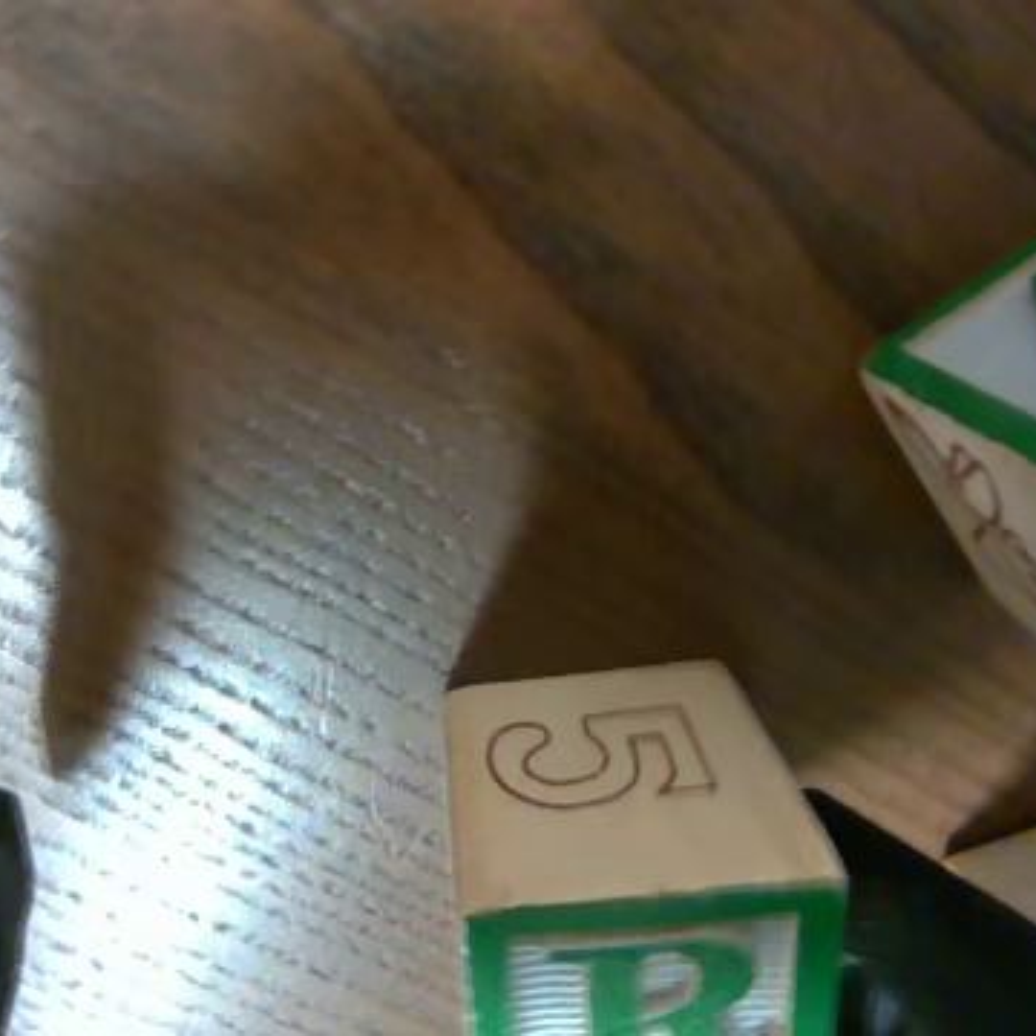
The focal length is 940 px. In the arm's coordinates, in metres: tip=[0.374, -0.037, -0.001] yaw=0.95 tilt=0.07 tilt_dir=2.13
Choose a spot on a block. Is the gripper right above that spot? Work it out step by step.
Block: at (648, 873)
Going straight down, the gripper lands at: (379, 789)
Gap right in the picture ≈ 0.020 m
Gap up in the picture ≈ 0.015 m (as if seen from straight overhead; perspective puts the point's pixel below the landing spot)
Picture right, in the arm's axes = (cos(yaw), sin(yaw)) = (cos(0.95), sin(0.95)) = (0.582, 0.813)
Picture up, in the arm's axes = (-sin(yaw), cos(yaw)) = (-0.813, 0.582)
Move = gap right × picture right + gap up × picture up = 0.020 × (0.582, 0.813) + 0.015 × (-0.813, 0.582) = (-0.001, 0.025) m
Target = tip + move = (0.374, -0.037) + (-0.001, 0.025) = (0.373, -0.012) m
Length of the move = √((-0.001)² + 0.025²) = 0.025 m
Lined up (within 0.02 m)? 0.025 ≥ 0.02, so no
